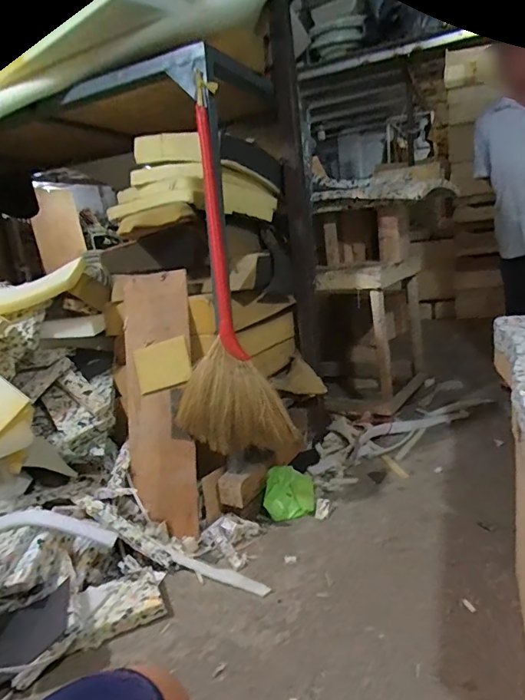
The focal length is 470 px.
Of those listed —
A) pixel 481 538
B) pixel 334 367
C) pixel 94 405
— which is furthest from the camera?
pixel 334 367

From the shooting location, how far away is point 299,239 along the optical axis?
1625 millimetres

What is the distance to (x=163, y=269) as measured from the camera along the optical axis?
1.438 m

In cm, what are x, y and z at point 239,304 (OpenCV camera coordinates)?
(-7.0, -13.6, 140.3)

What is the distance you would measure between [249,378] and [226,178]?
569 mm

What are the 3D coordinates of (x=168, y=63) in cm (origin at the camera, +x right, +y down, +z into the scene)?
(-23.7, -72.1, 118.4)

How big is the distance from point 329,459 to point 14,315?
1127 mm

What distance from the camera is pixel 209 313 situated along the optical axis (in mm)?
1367

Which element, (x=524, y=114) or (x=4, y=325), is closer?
(x=4, y=325)

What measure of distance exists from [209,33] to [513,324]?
1.139 metres

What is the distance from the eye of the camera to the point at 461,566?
1.178m

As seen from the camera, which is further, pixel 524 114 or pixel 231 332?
pixel 524 114

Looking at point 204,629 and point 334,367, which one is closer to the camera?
point 204,629

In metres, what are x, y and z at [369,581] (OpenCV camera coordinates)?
(0.270, 0.584, 1.188)

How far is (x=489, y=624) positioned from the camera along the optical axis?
1024 millimetres

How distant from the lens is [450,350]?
2651 millimetres

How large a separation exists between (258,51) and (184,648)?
1542mm

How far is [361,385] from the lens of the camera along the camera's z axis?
2376 mm

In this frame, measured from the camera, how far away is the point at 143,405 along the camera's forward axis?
1.458 m

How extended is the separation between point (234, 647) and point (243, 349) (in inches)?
29.35

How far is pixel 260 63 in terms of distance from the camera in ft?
4.429

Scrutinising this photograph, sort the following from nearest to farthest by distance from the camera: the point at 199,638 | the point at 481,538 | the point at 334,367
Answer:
1. the point at 199,638
2. the point at 481,538
3. the point at 334,367

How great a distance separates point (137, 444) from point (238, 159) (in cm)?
95.2
